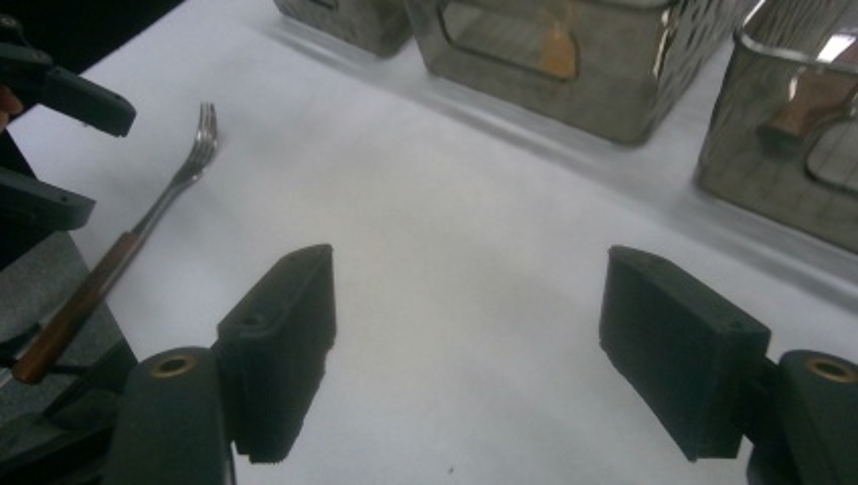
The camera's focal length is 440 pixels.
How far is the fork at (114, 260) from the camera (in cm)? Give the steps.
Real size ≈ 19.9 cm
Endpoints: (26, 383), (215, 120)
Size in the image = √((215 - 26)² + (383 - 120)²) = 324 px
Distance from the camera = focal length · real size / size in the image = 440 · 19.9 / 324 = 27.0 cm
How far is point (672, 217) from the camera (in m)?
0.198
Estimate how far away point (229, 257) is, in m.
0.259
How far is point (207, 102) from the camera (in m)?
0.350
